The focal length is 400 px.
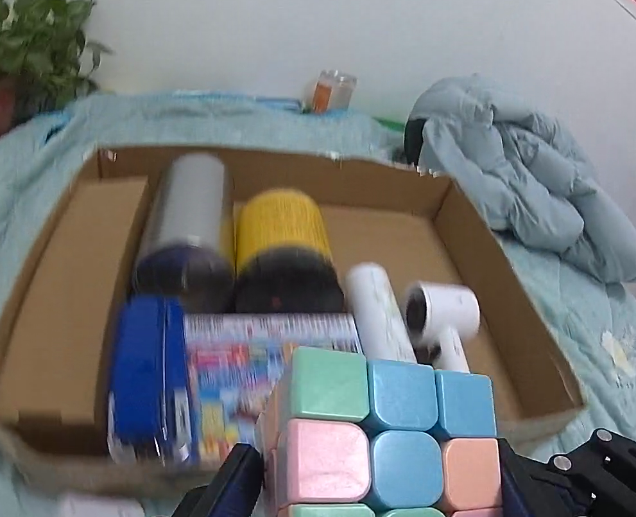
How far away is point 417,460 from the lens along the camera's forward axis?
0.085 m

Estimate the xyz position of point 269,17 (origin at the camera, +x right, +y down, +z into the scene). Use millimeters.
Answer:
(-137, -608, 851)

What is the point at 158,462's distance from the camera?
0.195 m

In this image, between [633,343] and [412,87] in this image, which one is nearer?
[633,343]

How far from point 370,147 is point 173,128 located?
422 mm

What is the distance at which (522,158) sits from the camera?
634mm

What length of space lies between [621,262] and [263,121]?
2.577ft

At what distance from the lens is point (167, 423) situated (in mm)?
212

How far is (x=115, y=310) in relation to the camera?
0.948 ft

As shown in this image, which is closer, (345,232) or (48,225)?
(48,225)

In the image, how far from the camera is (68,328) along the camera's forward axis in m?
0.259

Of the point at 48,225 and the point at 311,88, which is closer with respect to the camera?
the point at 48,225

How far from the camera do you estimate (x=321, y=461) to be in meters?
0.081

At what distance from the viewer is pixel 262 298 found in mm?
338

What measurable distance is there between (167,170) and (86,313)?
0.215 m

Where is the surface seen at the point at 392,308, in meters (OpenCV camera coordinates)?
(0.070, 0.047, 0.366)

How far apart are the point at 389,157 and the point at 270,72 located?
1.353 ft
